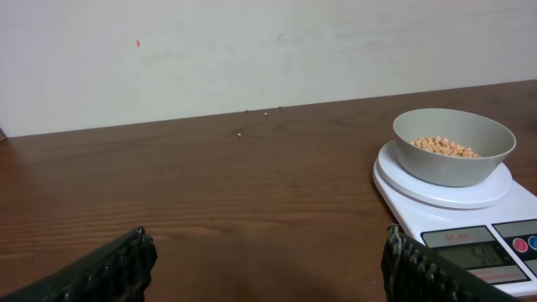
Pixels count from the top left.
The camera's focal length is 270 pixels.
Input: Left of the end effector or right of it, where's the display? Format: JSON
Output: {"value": "right"}
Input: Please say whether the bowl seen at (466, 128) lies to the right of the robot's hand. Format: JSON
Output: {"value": true}
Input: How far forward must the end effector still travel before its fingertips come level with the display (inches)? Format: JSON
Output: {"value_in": 4.2}
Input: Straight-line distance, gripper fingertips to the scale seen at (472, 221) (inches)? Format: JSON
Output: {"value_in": 10.6}
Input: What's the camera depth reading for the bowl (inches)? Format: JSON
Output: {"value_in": 13.2}
